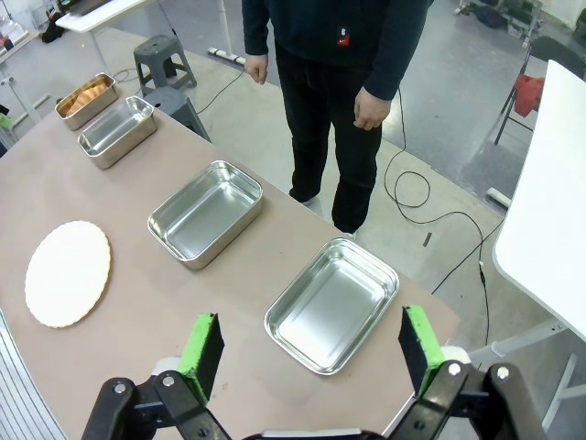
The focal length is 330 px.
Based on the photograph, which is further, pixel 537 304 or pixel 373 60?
pixel 537 304

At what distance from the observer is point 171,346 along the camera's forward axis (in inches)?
18.47

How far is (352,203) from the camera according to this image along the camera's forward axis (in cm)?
131.4

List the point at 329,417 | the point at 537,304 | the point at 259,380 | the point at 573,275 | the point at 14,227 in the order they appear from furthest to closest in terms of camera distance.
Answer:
the point at 537,304
the point at 14,227
the point at 573,275
the point at 259,380
the point at 329,417

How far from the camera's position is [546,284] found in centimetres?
49.0

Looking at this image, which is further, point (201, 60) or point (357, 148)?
point (201, 60)

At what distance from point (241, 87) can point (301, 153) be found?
4.038ft

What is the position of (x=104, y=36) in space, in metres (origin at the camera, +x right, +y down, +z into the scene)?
(-2.189, -2.205, 2.933)

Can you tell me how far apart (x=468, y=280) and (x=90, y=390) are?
1520 mm

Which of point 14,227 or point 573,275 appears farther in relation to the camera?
point 14,227

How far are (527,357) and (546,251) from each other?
1026mm

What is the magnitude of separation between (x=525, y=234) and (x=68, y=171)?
1033mm

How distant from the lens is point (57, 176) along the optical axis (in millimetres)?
669

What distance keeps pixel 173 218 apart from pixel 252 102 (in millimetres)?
1781

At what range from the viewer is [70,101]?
2.522ft

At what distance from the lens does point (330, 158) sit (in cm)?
184.3

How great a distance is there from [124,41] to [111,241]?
10.743 ft

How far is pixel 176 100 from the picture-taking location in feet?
4.820

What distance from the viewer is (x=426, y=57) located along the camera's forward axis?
7.795 ft

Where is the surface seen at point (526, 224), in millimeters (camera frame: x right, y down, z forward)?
(476, -5, 557)

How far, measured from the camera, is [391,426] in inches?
15.75

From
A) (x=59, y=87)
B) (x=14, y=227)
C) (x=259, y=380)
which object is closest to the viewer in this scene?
(x=259, y=380)

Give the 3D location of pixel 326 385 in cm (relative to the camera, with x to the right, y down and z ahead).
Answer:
(4.7, 22.7, 43.6)
